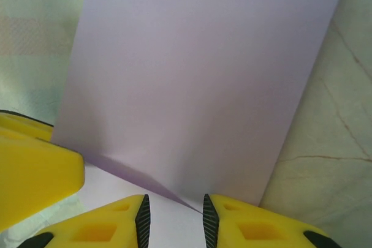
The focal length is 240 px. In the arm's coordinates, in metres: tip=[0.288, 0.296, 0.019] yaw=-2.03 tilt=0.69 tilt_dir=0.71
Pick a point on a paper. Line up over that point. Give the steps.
Paper: pixel (194, 78)
Going straight down, the gripper lands at: (186, 199)
Gap right in the picture: about 0.005 m
Gap up in the picture: about 0.048 m
Picture right, in the arm's axes = (cos(yaw), sin(yaw)) = (cos(-2.03), sin(-2.03)) = (-0.443, -0.896)
Picture up, in the arm's axes = (-sin(yaw), cos(yaw)) = (0.896, -0.443)
Move = gap right * picture right + gap up * picture up = 0.005 * (-0.443, -0.896) + 0.048 * (0.896, -0.443) = (0.041, -0.026) m
New position = tip + move = (0.288, 0.296) + (0.041, -0.026) = (0.329, 0.270) m
Length of the move = sqrt(0.041^2 + (-0.026)^2) = 0.049 m
Lined up before the move (within 0.02 m)? 0.049 >= 0.02, so no
